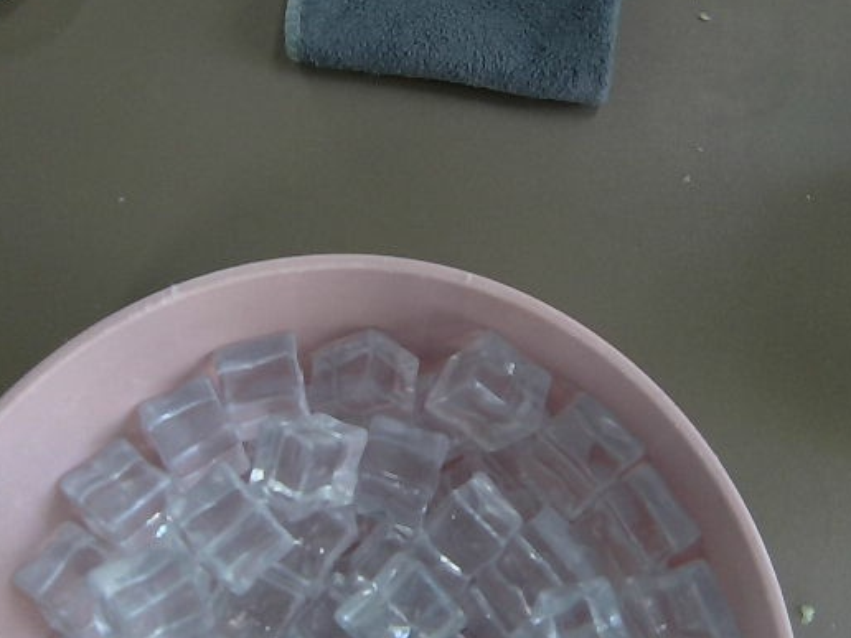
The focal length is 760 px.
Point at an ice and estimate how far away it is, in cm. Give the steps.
Position in the image: (490, 394)
Edges: (446, 362), (539, 425)
Size in pixels = sqrt((539 - 446)^2 + (425 - 362)^2) = 112 px
True size ≈ 3.0 cm
Depth = focal length * true size / size in pixels = 760 * 3.0 / 112 = 20.4 cm
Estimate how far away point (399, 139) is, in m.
0.288
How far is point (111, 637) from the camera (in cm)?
19.1
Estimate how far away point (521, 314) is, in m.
0.182
